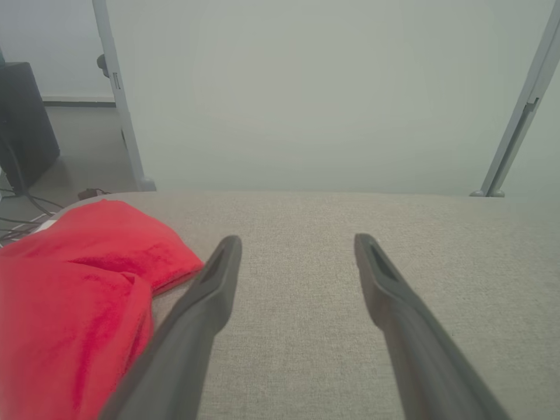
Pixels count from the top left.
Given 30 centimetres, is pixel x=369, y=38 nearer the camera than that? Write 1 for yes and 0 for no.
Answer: 0
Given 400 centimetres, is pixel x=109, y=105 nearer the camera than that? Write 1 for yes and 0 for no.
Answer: 1
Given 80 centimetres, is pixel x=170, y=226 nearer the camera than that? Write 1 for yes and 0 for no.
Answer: 1
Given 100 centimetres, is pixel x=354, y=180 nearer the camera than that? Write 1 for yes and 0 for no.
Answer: 1
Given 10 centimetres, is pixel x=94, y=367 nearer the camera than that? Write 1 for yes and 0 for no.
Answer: 0
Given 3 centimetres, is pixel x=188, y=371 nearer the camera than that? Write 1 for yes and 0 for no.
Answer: 0
